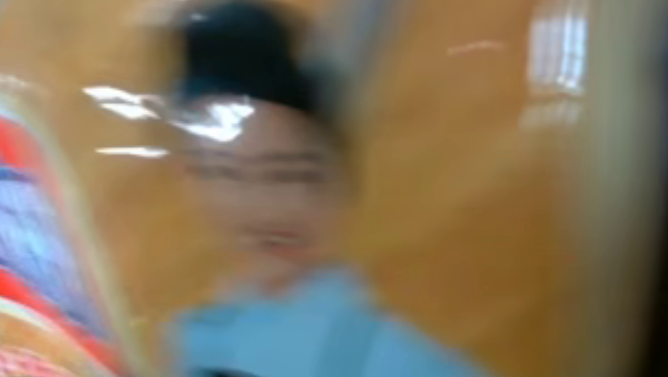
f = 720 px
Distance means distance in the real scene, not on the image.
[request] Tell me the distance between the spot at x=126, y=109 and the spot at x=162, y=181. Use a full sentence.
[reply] Measured point to point, the spot at x=126, y=109 and the spot at x=162, y=181 are 0.8 cm apart.
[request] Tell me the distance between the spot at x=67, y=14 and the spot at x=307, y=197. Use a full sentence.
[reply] Measured point to point, the spot at x=67, y=14 and the spot at x=307, y=197 are 3.2 cm apart.
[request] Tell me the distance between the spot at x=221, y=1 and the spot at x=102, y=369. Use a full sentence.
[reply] Measured point to point, the spot at x=221, y=1 and the spot at x=102, y=369 are 5.2 cm apart.
